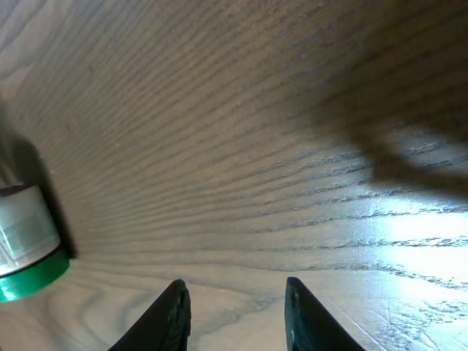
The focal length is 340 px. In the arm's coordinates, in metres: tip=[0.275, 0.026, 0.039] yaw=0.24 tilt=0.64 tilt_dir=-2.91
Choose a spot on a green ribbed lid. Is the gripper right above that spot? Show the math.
Green ribbed lid: pixel (12, 287)
Spot straight below the gripper: (313, 226)
Error right in the picture ≈ -0.237 m
Error up in the picture ≈ -0.124 m
Picture right, in the arm's axes = (cos(yaw), sin(yaw)) = (cos(0.24), sin(0.24)) = (0.971, 0.238)
Picture up, in the arm's axes = (-sin(yaw), cos(yaw)) = (-0.238, 0.971)
Move = error right × picture right + error up × picture up = -0.237 × (0.971, 0.238) + (-0.124) × (-0.238, 0.971) = (-0.201, -0.177) m
Target = tip + move = (0.275, 0.026) + (-0.201, -0.177) = (0.074, -0.151) m
Length of the move = √((-0.201)² + (-0.177)²) = 0.268 m
Lined up (within 0.02 m)? 0.268 ≥ 0.02, so no
